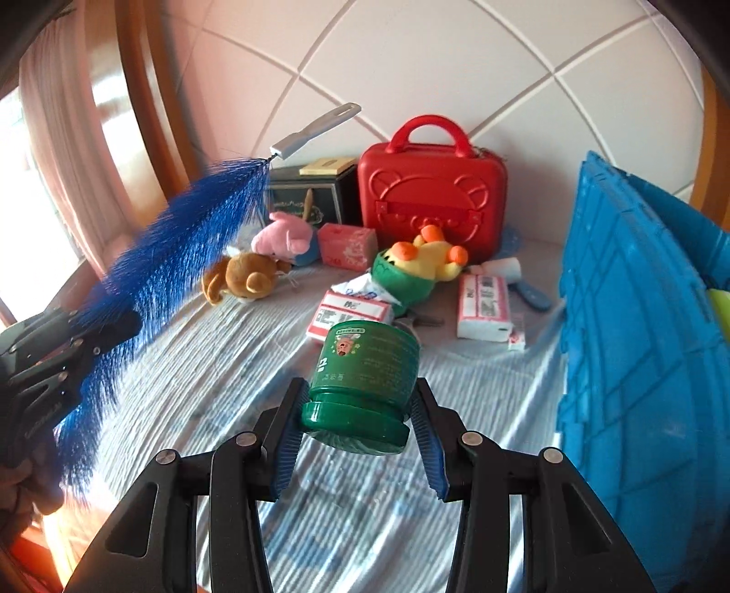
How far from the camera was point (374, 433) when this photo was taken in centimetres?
7.8

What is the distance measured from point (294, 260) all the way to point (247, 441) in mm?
538

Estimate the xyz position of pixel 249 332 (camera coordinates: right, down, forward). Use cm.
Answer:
(-21.0, 4.3, 50.5)

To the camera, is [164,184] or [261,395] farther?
[164,184]

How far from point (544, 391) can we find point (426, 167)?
0.419m

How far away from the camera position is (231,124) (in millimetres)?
626

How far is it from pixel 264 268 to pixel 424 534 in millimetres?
503

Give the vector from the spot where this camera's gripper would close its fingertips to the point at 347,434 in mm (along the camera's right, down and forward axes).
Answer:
(-5, 1, -51)

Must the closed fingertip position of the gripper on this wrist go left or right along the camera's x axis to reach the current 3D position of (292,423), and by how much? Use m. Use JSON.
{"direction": "left", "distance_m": 0.023}

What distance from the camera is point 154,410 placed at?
0.397 metres

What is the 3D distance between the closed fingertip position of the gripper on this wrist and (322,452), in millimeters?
264

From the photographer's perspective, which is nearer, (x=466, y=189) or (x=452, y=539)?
(x=452, y=539)

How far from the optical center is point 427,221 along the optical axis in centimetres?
51.1

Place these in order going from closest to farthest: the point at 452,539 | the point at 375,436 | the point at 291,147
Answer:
the point at 375,436 < the point at 291,147 < the point at 452,539

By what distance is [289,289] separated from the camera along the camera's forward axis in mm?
576

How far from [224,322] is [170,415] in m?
0.224

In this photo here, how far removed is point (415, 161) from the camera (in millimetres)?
443

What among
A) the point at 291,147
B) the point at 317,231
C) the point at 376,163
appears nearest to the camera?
the point at 291,147

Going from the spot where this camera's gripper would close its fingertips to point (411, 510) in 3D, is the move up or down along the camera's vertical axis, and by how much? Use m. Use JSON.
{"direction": "down", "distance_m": 0.204}

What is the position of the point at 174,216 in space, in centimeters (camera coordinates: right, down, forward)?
(-12.1, -6.1, 14.7)

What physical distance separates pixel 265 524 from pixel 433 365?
0.334 metres

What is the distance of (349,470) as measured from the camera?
1.043 ft

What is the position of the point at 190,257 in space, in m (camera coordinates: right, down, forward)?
(-0.104, -0.033, 0.147)

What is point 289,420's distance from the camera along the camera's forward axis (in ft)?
0.272

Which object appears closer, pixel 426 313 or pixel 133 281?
pixel 133 281

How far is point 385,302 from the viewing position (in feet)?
1.421

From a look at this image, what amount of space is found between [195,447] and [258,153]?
753 mm
